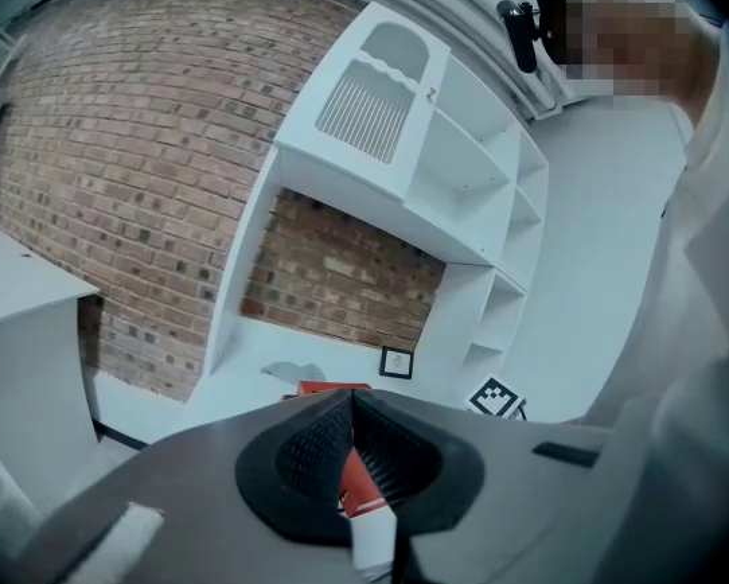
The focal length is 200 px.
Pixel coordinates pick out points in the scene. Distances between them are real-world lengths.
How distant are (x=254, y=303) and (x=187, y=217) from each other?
1.211 ft

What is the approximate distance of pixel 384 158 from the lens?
396 millimetres

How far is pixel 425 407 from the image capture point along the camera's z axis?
0.288 feet

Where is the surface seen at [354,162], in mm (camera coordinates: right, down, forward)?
(-17, -262, 370)

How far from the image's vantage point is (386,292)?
2.680ft

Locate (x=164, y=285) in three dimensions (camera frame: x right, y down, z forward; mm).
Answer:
(-663, -18, 504)

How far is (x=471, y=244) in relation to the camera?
21.89 inches

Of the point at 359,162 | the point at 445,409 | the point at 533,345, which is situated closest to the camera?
the point at 445,409

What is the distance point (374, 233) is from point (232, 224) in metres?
0.500

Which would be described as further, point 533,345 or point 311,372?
point 533,345

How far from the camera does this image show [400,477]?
0.073 metres

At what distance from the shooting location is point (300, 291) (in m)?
0.687

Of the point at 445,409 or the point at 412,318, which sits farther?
the point at 412,318

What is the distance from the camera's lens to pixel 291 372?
48.3 cm

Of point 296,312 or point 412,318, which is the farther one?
point 412,318

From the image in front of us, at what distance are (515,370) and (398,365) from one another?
27.65 inches

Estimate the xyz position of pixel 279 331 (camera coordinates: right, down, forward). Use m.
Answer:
(-0.271, 0.128, 0.612)

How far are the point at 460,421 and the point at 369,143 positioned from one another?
48.0 cm

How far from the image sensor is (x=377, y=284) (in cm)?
79.4

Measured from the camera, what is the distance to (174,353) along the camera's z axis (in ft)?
1.795

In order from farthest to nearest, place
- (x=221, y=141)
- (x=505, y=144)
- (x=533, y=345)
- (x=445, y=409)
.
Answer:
1. (x=533, y=345)
2. (x=505, y=144)
3. (x=221, y=141)
4. (x=445, y=409)

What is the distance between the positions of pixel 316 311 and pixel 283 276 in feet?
0.570

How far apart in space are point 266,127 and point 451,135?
23.59 inches
